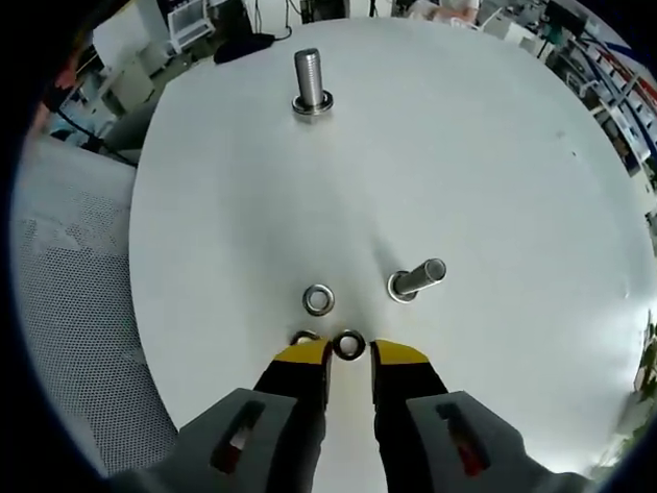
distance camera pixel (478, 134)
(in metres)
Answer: 0.162 metres
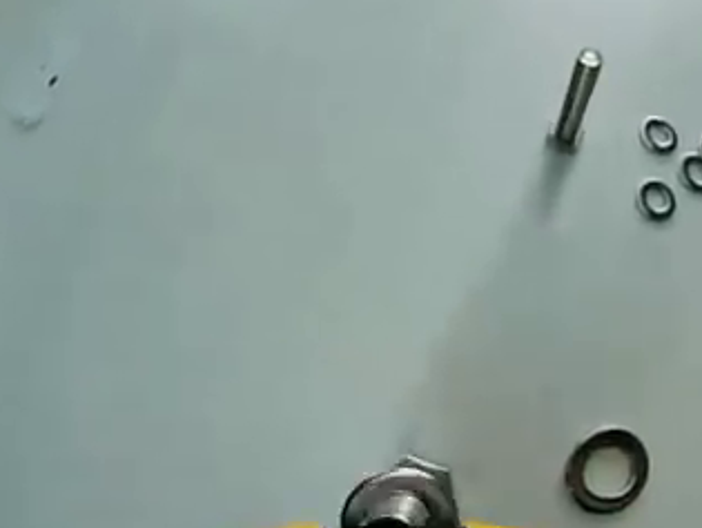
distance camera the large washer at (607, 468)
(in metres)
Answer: 0.157 metres
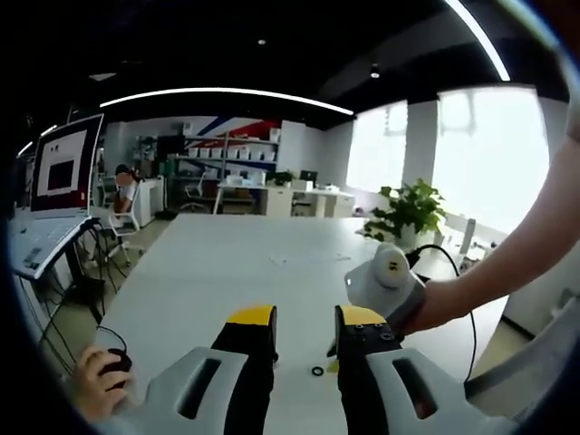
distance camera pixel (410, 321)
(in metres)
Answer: 0.168 metres
